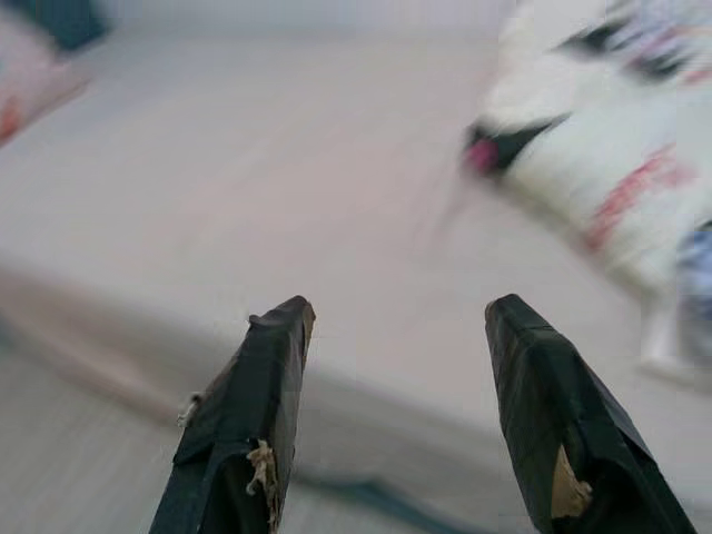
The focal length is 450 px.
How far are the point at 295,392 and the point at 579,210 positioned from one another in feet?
1.422

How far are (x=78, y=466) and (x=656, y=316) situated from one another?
3.237ft

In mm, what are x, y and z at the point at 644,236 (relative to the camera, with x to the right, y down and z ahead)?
(253, -21, 399)

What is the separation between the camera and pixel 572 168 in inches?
17.62

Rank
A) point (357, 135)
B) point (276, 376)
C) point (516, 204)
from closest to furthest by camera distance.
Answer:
point (276, 376)
point (516, 204)
point (357, 135)

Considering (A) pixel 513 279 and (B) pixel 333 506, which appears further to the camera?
(B) pixel 333 506

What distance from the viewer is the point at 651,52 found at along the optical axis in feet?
2.182

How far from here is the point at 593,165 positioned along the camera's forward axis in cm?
43.5

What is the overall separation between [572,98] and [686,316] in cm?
30.9

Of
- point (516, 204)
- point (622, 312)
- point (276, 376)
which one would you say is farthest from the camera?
point (516, 204)

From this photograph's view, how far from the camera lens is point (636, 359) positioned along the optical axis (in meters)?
0.373

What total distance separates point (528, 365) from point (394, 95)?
0.768m

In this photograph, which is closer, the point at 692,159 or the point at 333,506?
the point at 692,159

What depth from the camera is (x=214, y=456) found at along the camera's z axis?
0.061m

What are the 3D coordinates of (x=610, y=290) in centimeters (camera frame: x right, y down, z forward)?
(23.7, 2.9, 42.5)

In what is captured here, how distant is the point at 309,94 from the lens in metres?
0.834

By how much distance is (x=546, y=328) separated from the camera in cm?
8.6

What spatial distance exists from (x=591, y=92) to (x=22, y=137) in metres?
1.079

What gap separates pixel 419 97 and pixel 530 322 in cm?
74.0

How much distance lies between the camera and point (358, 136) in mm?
724

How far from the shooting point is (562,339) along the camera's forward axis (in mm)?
81

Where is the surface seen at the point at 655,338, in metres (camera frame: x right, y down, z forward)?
(0.243, 0.064, 0.370)

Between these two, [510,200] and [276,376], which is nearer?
[276,376]
